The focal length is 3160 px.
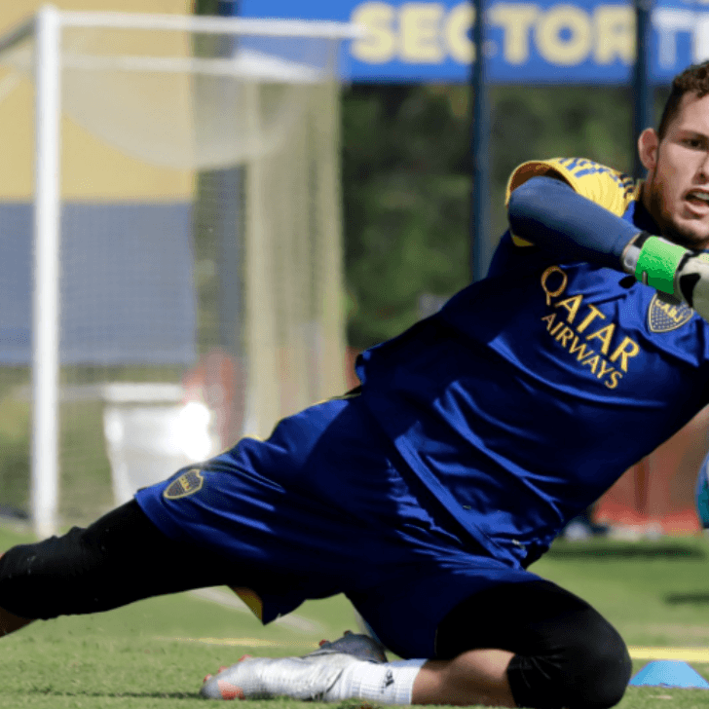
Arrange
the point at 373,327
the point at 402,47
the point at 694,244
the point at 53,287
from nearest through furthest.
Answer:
the point at 694,244
the point at 53,287
the point at 402,47
the point at 373,327

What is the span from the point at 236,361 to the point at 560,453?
1499 cm

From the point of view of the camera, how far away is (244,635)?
48.4ft

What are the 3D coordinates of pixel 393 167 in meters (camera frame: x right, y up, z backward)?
(0.80, 3.78, -64.01)

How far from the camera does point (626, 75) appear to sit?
36342 millimetres

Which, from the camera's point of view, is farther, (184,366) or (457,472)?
(184,366)

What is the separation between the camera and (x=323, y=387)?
22500 millimetres

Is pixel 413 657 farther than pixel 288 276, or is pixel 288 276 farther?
pixel 288 276

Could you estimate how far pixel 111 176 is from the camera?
959 inches

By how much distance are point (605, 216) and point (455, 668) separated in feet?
4.89

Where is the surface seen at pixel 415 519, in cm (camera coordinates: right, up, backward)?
(16, -43, -817)

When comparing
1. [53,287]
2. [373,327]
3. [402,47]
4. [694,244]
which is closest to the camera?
[694,244]

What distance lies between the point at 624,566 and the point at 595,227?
14.8 metres

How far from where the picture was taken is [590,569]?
21.0m

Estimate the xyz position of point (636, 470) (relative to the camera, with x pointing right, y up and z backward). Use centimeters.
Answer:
(229, -95, -2565)

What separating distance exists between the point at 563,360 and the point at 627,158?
58.1 m

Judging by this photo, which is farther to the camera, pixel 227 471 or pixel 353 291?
pixel 353 291

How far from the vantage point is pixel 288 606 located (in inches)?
336

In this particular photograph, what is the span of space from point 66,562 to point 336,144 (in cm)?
1622

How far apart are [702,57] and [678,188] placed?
18.6m

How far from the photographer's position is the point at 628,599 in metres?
18.4

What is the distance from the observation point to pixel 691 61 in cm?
2715

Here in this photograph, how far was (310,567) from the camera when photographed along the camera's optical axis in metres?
8.37
